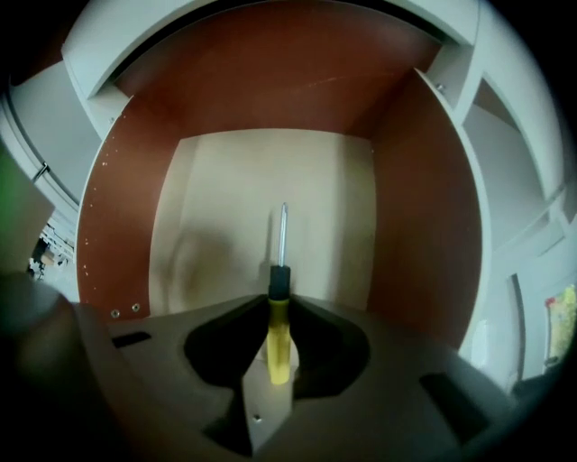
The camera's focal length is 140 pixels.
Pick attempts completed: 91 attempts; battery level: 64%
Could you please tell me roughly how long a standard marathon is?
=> About 42.2 kilometres
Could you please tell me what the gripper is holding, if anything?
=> A screwdriver
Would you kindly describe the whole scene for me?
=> A dark gripper holds a small hand tool over an open, box-like compartment with brown sides and a pale base. The compartment looks empty, and there are white furniture-like surfaces around it. The view is rounded and dark at the corners, as with a wide-angle lens.
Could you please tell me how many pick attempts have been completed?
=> 91 attempts
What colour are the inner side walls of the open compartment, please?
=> The inner side walls are reddish-brown.
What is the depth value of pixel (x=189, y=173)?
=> It's about 5.9 in away.
